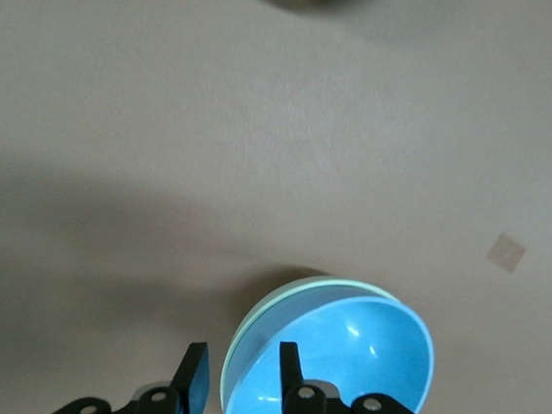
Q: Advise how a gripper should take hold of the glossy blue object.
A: Pinch its rim gently.
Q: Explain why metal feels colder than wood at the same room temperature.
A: Metal conducts heat away from your skin faster than wood does.
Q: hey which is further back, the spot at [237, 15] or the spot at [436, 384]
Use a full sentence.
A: Between the spot at [237, 15] and the spot at [436, 384], the more distant from the lens is the spot at [436, 384].
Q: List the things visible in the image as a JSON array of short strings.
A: ["glossy blue bowl-like object", "bowl-like object with a pale green rim", "dark gripper fingers", "small tan square mark", "plain greyish-beige surface"]
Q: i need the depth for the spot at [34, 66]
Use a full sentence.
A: Along the camera's viewing axis, the spot at [34, 66] is 21.8 cm out.
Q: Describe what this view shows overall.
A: A wrist or gripper camera looks at a plain greyish-beige surface, with dark gripper fingers along the bottom edge. Between and behind the fingers are rounded, bowl-like shapes, a glossy blue one in front of one with a pale green rim. Soft shadows fall across the left side, and a small tan square mark sits on the right.
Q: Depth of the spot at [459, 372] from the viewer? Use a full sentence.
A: The camera is separated from the spot at [459, 372] by 30.2 cm.
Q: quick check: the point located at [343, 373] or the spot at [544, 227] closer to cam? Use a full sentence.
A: Of the point located at [343, 373] and the spot at [544, 227], the lower depth value goes to the point located at [343, 373].
